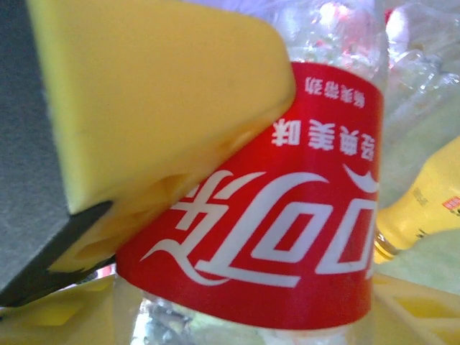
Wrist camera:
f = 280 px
Q: Using the camera on my hand, how far up or down is the red-labelled bottle near (287,215) from where I point?
A: Up 4.5 cm
Q: How far do I need to slide sideways to line up with the red-labelled bottle near (287,215)?
A: Right 0.8 cm
